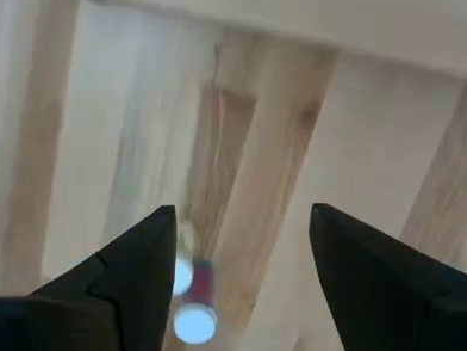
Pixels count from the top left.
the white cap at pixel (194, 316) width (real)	2.7 centimeters
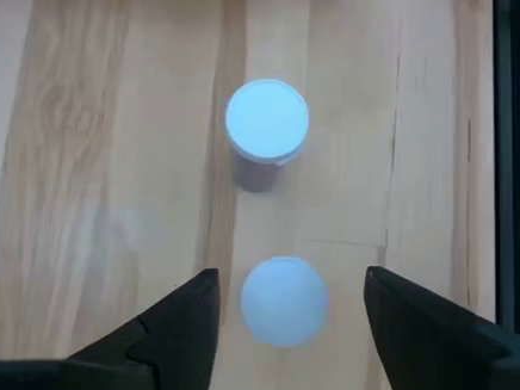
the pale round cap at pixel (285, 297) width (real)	2.5 centimeters
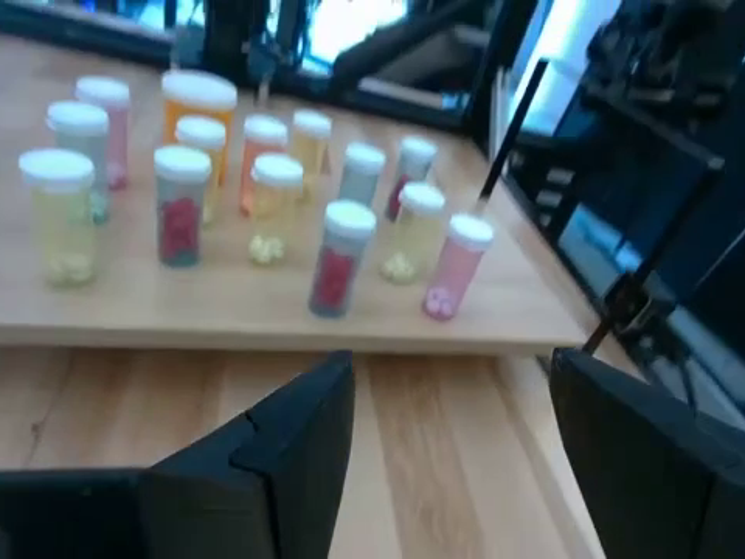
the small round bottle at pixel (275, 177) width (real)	2.4 centimeters
